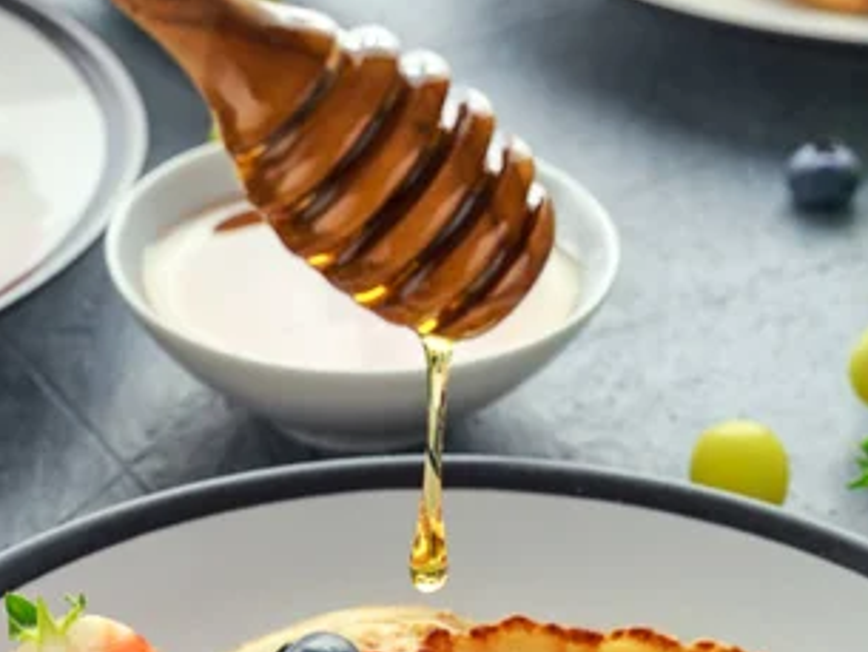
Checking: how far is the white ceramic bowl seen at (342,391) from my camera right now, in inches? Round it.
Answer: Roughly 21 in.
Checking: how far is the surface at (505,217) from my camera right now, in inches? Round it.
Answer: Roughly 15 in.
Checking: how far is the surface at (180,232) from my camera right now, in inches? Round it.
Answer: Roughly 23 in.
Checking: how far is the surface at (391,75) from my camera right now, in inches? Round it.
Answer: Roughly 15 in.
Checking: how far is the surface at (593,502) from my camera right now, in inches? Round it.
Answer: Roughly 20 in.
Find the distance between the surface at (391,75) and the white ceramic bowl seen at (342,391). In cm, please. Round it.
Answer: Just about 16 cm.
